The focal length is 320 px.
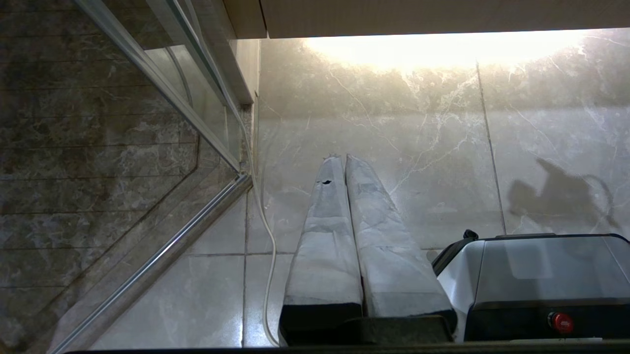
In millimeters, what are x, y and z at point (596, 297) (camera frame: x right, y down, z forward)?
(409, 168, 467)

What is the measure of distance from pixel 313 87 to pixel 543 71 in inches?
23.74

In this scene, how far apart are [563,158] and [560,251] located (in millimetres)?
412

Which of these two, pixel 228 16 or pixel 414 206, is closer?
pixel 228 16

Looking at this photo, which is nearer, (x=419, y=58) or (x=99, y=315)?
(x=99, y=315)

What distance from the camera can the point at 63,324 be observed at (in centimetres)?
71.4

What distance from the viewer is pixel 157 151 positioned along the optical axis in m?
0.783

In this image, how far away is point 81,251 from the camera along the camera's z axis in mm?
733

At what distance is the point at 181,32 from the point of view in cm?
39.8

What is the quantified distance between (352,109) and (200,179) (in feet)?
1.338

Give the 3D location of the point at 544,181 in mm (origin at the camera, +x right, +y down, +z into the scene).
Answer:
(547, 0, 764)

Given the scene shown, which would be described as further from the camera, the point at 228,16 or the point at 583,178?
the point at 583,178

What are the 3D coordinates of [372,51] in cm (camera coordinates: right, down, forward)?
(15.3, -34.7, 85.8)

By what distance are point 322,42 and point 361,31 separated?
37.0 cm

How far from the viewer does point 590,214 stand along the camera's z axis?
0.742m

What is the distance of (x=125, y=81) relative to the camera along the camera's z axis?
2.756ft

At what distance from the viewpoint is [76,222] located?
746mm

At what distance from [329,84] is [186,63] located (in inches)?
18.53

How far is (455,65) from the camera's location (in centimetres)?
84.6

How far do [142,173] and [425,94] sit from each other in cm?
72.5

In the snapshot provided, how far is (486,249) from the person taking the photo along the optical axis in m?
0.483
